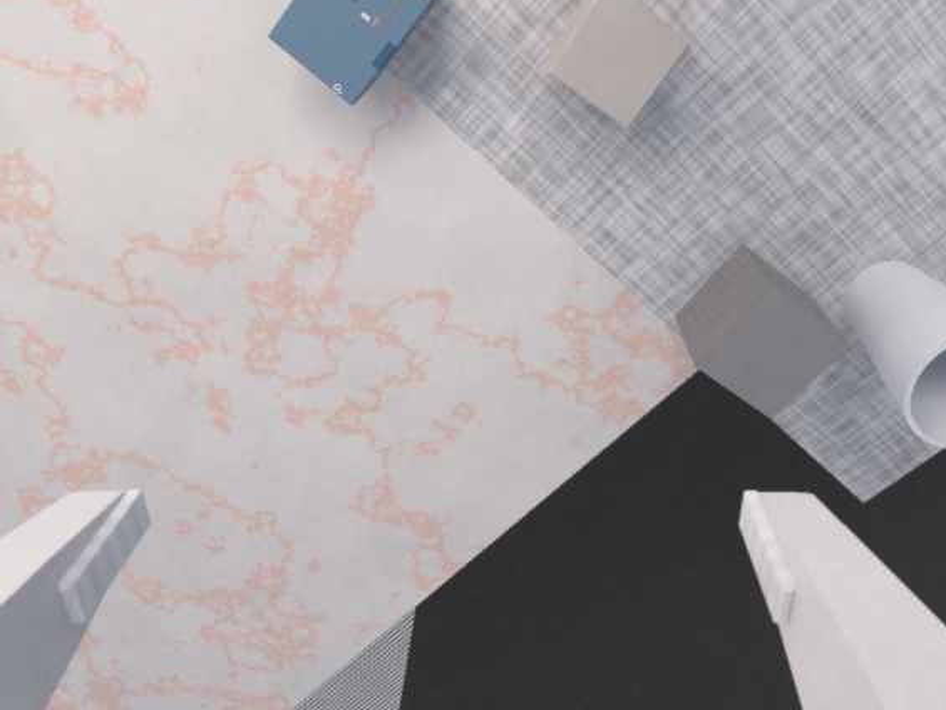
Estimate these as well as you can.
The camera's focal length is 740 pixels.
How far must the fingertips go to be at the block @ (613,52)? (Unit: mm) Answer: 293 mm, roughly.
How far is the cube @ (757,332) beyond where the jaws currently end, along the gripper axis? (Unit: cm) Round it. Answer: 28 cm along the approach axis.
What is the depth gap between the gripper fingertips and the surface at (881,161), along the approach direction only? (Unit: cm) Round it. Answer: About 34 cm.
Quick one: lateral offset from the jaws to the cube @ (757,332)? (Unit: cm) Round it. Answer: For the cube @ (757,332): 13 cm to the right.
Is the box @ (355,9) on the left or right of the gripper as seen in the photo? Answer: For the box @ (355,9), it's left.
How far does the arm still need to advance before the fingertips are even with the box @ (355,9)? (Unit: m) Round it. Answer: Around 0.29 m to go.
